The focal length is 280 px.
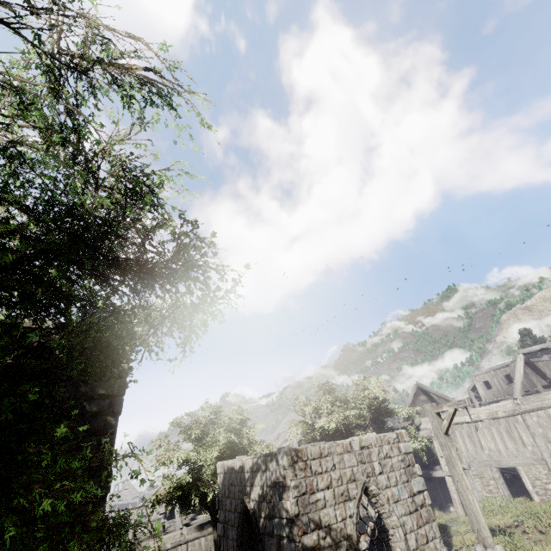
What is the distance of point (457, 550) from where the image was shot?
10.8 meters

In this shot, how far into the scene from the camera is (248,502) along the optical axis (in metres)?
9.77

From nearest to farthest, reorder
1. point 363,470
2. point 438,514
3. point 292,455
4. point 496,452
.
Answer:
point 292,455
point 363,470
point 496,452
point 438,514

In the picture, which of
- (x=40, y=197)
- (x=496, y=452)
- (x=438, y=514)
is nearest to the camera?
(x=40, y=197)

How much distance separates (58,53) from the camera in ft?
8.32

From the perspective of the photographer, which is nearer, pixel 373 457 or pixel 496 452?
pixel 373 457

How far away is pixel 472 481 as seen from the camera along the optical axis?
1784 centimetres

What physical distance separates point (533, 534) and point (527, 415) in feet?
26.3

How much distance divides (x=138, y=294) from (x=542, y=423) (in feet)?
73.1

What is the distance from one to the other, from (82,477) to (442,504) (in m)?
24.7

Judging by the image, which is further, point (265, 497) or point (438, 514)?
point (438, 514)

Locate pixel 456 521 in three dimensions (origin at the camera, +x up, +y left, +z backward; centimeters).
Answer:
(-1289, -951, -1445)

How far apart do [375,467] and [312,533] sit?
337 cm

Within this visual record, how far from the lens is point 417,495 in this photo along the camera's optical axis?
10.1 metres

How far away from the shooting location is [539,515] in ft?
34.1

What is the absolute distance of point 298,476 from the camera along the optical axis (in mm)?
8414

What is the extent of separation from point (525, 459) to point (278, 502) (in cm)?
1661

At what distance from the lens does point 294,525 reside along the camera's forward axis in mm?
7684

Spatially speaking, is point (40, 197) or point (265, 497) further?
point (265, 497)

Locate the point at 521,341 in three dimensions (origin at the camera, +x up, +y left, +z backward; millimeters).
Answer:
(-18049, -67360, -75500)

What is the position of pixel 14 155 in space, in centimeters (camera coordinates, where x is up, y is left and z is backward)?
(106, 231, -243)

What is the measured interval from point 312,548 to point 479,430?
1655cm

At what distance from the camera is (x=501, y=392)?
97.5 ft
